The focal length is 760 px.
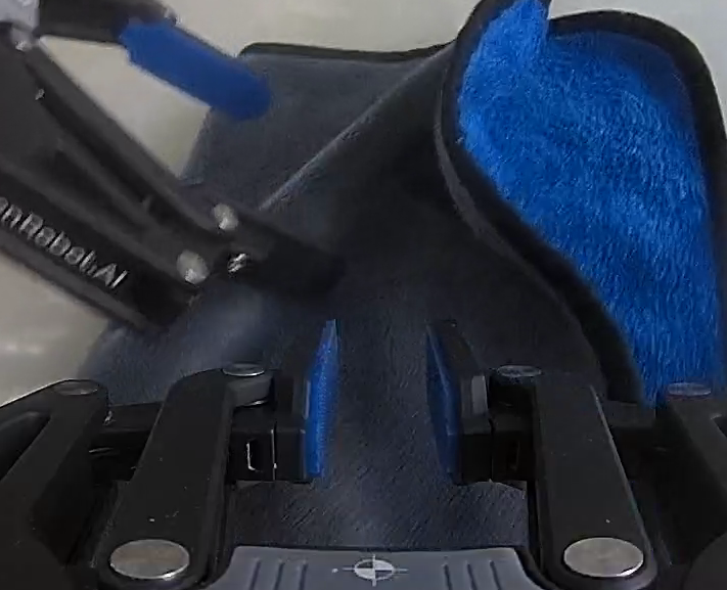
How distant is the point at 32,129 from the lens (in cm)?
14.2

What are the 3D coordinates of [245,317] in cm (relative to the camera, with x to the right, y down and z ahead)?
(-3.3, 0.7, 21.5)

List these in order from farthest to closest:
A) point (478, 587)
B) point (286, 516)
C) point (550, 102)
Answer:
point (550, 102)
point (286, 516)
point (478, 587)

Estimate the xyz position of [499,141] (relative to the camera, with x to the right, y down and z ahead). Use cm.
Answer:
(4.2, -4.6, 22.8)

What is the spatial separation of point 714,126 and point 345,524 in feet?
0.516

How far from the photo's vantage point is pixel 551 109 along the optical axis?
0.240m

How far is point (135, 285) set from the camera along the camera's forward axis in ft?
0.506

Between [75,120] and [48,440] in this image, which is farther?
[75,120]

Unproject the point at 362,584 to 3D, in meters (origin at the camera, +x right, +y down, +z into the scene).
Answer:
(0.000, 0.024, 0.059)

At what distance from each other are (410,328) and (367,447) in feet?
0.126

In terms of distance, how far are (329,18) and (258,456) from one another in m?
0.288

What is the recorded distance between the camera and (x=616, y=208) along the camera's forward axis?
21.3 centimetres

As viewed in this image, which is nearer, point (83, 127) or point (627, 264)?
point (83, 127)

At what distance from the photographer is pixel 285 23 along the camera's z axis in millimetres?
356

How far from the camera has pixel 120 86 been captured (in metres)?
0.372

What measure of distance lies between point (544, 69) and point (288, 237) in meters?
0.117

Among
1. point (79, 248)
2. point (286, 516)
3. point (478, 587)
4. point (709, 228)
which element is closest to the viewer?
point (478, 587)

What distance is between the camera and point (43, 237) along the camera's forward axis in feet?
0.465

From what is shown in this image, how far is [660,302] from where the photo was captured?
19.0 cm

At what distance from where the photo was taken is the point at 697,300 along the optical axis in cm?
18.6

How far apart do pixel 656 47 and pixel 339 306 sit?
5.64 inches

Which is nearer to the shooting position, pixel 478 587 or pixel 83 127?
pixel 478 587
